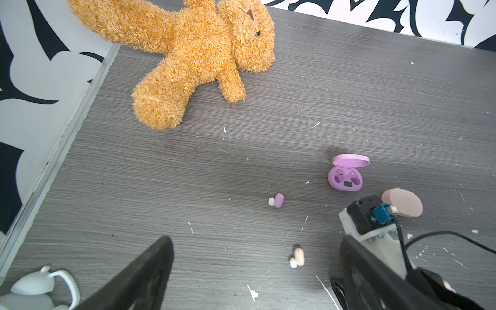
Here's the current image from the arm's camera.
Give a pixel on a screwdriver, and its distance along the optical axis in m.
I don't see any screwdriver in this image.

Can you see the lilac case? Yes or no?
yes

